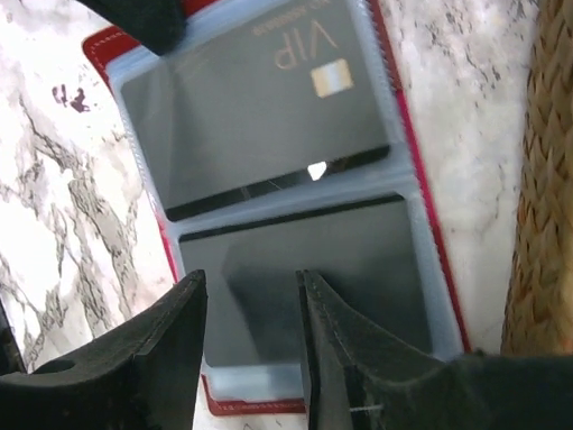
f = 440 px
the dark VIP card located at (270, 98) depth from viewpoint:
14.1 cm
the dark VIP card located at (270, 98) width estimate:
5.0 cm
